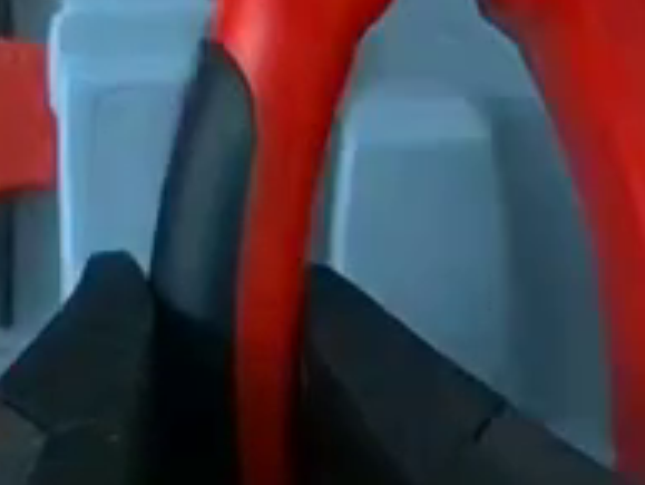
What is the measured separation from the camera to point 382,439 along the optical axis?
7.5 centimetres

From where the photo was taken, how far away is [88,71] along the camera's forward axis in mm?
123

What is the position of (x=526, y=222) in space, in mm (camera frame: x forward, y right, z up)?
(130, 23, 3)

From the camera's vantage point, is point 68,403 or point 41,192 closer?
point 68,403

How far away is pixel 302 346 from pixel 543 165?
0.165 feet

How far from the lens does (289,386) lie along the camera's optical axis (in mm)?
90

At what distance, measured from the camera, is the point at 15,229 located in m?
0.129

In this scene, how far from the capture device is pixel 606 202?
0.093 metres

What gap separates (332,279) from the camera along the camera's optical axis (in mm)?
105

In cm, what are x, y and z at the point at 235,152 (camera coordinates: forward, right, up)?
(8.7, -0.7, 0.7)

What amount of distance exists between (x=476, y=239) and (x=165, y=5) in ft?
0.146

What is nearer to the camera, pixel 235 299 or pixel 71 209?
pixel 235 299

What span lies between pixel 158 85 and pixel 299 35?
0.136ft

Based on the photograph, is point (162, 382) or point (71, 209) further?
point (71, 209)

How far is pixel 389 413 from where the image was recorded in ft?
0.254

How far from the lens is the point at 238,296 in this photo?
0.287ft

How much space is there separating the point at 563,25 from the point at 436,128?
40 millimetres

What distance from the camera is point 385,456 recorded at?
0.074 meters

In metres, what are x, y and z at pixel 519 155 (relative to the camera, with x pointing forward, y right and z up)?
(0.130, 0.022, 0.010)

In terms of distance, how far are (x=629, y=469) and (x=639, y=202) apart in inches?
0.92

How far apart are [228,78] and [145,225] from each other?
0.131ft
